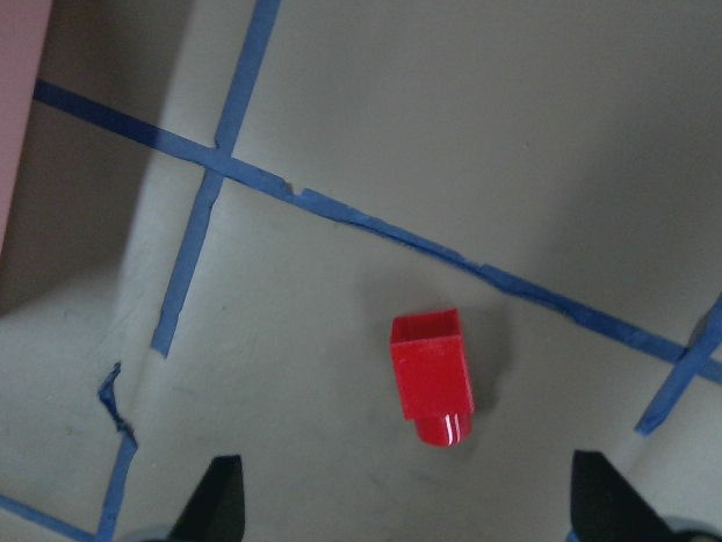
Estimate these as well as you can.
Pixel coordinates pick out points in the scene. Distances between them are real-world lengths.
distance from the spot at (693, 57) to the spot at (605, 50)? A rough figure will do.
About 34mm.
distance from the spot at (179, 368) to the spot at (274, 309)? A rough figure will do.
About 62mm.
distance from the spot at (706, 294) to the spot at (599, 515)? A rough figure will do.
About 152mm.
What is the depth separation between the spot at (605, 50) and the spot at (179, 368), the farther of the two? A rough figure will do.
About 64mm.
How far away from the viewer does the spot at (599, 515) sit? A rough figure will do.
About 127mm.
